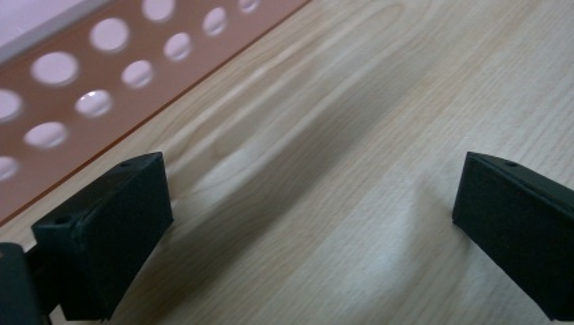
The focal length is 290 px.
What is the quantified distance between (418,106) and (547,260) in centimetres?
6.5

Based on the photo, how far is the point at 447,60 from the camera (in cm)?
11.8

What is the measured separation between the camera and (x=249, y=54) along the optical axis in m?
0.119

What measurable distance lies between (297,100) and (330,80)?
1.6cm

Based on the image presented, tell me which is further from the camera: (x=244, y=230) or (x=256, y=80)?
(x=256, y=80)

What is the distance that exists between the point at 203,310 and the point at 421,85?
0.361ft

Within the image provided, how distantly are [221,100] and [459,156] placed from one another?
89 millimetres

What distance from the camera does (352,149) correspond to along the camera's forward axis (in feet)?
0.341

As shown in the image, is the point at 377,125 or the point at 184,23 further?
the point at 377,125

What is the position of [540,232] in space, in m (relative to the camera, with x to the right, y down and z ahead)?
(0.054, 0.015, 0.062)

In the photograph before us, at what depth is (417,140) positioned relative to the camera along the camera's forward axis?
0.346ft

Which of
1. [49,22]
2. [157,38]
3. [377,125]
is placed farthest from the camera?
[377,125]

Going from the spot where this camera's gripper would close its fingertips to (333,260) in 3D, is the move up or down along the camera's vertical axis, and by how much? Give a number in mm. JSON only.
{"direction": "down", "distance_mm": 24}

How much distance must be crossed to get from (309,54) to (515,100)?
0.081 metres

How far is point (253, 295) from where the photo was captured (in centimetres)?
8.7

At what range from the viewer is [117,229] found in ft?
0.207

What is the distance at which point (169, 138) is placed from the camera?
0.345 ft

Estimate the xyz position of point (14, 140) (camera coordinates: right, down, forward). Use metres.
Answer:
(-0.069, -0.006, 0.074)

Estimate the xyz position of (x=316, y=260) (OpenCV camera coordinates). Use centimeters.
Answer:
(0.9, 3.1, 9.1)

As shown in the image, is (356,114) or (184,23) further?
(356,114)

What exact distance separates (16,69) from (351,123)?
9.4 centimetres

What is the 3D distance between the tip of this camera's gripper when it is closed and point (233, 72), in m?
0.052

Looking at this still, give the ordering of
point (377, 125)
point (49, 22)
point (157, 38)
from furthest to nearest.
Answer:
point (377, 125)
point (157, 38)
point (49, 22)

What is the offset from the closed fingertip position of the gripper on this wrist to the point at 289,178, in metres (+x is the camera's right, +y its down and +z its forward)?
(-0.010, -0.001, -0.012)

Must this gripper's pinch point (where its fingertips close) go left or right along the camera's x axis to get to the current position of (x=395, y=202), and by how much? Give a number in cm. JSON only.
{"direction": "right", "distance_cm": 2.6}

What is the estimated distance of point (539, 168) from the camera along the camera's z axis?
0.334 feet

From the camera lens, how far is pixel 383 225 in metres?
0.094
